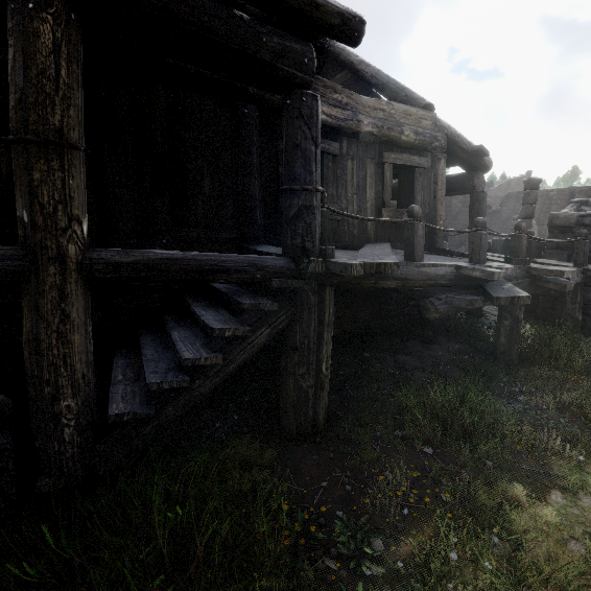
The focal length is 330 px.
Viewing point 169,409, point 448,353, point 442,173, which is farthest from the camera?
point 442,173

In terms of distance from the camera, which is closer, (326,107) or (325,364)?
(325,364)

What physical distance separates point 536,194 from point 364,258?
11.8 meters

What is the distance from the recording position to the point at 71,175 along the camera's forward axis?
2685 millimetres

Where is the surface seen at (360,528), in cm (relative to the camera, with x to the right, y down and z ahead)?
(56, 199, 279)

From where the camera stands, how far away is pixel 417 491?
3.05 m

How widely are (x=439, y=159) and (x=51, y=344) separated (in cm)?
797

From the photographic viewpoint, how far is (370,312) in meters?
7.37

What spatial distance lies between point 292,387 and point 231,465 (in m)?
1.02

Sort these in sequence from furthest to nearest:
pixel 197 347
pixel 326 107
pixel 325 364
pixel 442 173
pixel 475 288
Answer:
pixel 442 173 > pixel 326 107 > pixel 475 288 > pixel 325 364 > pixel 197 347

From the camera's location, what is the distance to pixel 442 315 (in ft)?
16.0

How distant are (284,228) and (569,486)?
3928mm

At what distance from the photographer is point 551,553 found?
8.01 feet

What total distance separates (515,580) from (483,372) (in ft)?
13.4

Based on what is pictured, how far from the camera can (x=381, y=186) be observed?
7.04 m

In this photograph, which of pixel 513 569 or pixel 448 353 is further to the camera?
pixel 448 353

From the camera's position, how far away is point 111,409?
9.94 feet

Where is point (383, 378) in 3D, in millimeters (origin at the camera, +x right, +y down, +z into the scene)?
(1518, 1419, 5617)

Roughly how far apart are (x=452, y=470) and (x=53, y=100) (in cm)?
480

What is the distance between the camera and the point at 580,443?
150 inches

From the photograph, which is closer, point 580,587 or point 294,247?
point 580,587

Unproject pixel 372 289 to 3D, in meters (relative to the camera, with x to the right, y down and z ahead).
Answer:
(1.58, -0.11, 6.74)

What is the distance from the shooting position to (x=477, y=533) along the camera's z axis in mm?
2634
